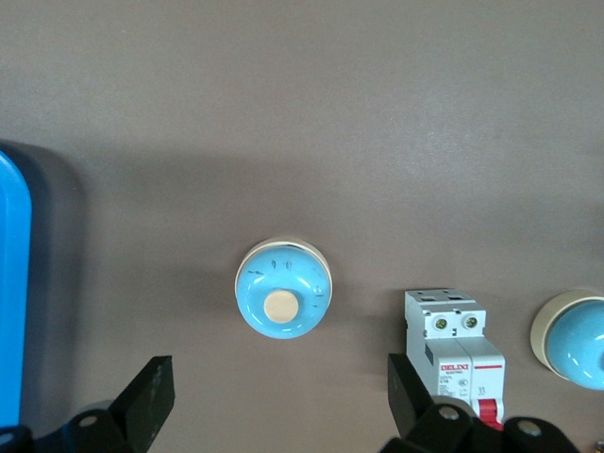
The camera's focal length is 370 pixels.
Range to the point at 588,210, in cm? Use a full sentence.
In this image, the depth of the point at 588,210 is roughly 24.3 cm.
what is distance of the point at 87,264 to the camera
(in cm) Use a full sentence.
From the lens, the point at 87,264 is about 24.8 cm away.
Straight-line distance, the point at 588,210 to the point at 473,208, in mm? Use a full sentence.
The point at 588,210 and the point at 473,208 are 78 mm apart.
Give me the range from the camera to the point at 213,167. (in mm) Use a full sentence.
The depth of the point at 213,167 is 237 mm.
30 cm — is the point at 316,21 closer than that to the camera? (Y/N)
Y
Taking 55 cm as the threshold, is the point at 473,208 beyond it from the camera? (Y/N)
N
